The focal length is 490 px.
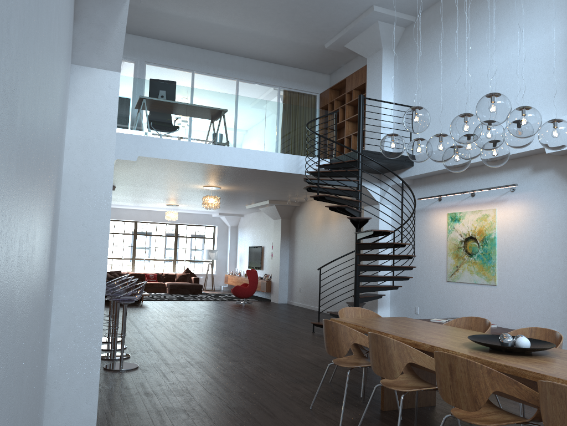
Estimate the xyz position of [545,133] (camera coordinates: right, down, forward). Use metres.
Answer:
(1.96, -0.59, 3.69)

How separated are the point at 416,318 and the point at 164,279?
1091 centimetres

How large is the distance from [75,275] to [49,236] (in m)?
1.23

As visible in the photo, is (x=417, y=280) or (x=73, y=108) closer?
(x=73, y=108)

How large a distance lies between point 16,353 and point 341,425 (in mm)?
3620

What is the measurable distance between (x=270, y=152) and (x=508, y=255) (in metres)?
4.47

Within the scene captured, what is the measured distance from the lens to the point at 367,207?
10618 mm

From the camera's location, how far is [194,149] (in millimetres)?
8717

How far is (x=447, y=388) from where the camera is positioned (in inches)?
117

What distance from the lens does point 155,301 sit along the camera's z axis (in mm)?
13982

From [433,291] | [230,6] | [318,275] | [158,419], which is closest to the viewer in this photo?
[158,419]

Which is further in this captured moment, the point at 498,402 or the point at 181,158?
the point at 181,158

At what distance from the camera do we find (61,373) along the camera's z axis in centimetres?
298

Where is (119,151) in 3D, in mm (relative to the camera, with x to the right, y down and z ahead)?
(-2737, -1024, 8215)

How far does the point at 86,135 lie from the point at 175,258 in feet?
54.6

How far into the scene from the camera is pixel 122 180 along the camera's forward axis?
1125cm

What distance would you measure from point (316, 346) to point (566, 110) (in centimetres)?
495

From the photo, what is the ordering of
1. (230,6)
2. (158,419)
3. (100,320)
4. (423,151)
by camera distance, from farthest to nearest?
(230,6)
(423,151)
(158,419)
(100,320)

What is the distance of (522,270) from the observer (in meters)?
7.22

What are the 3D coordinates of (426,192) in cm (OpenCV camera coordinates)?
(271, -38, 933)

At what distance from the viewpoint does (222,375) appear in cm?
564

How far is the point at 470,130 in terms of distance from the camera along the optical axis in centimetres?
367

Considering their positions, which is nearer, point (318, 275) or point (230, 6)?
point (230, 6)
